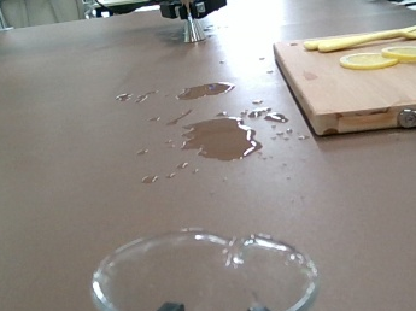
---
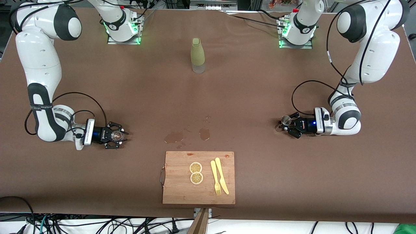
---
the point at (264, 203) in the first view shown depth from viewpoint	261 mm
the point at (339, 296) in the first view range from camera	182 mm
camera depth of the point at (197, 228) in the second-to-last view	247 mm
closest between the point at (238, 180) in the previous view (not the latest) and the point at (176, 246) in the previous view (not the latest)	the point at (176, 246) in the previous view (not the latest)
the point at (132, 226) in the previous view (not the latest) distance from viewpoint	261 mm
